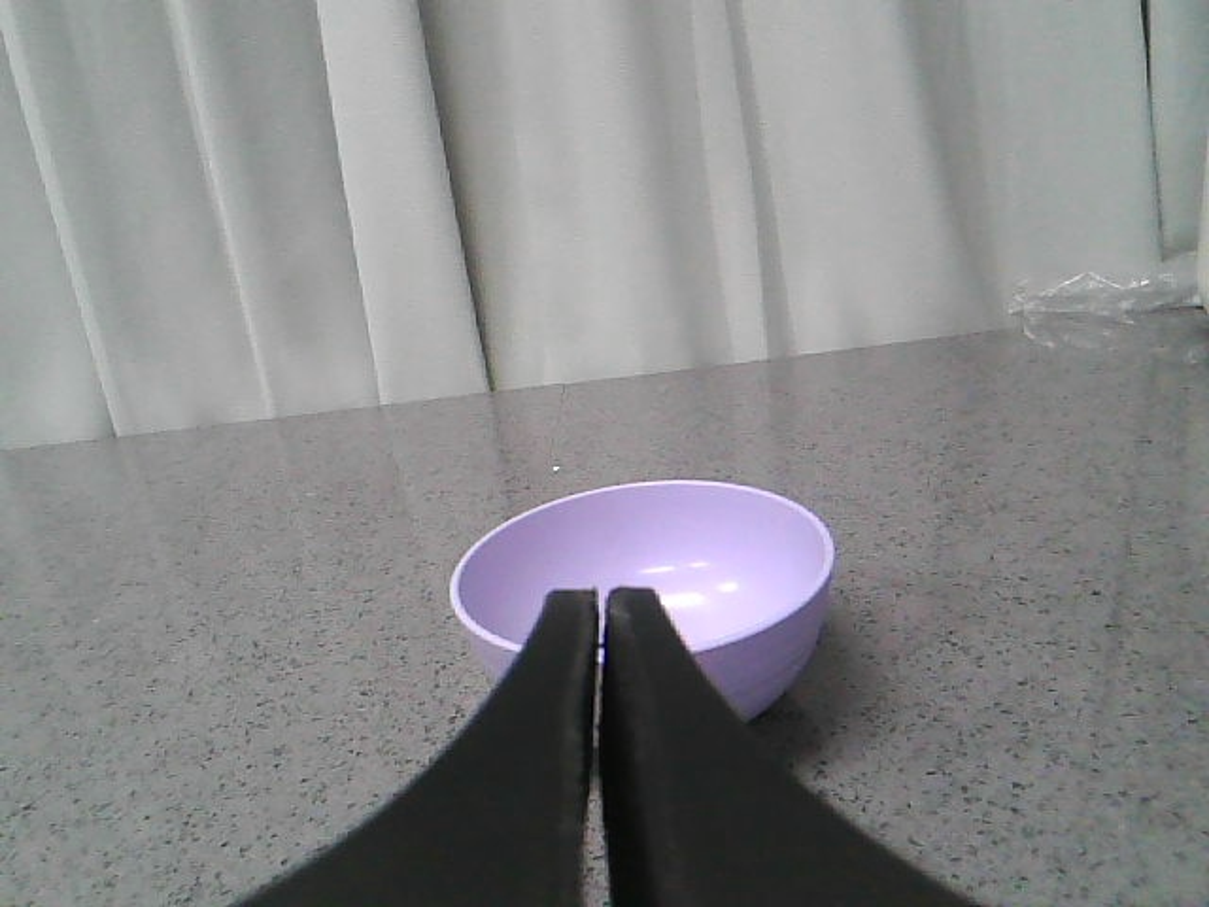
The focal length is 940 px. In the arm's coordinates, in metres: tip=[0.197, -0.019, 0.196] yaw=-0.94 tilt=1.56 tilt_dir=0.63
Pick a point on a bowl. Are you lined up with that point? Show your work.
Bowl: pixel (737, 558)
Going straight down, the gripper lands: below the image
Gap right in the image ≈ 0.039 m
Gap up in the image ≈ 0.223 m
Image right, in the arm's axes = (cos(yaw), sin(yaw)) = (cos(-0.94), sin(-0.94)) = (0.590, -0.808)
Image up, in the arm's axes = (-sin(yaw), cos(yaw)) = (0.808, 0.590)
Move = gap right * image right + gap up * image up = 0.039 * (0.590, -0.808) + 0.223 * (0.808, 0.590) = (0.203, 0.100) m
New position = tip + move = (0.197, -0.019) + (0.203, 0.100) = (0.400, 0.081) m
Length of the move = sqrt(0.203^2 + 0.100^2) = 0.226 m
Lined up (within 0.02 m)? 0.226 >= 0.02, so no
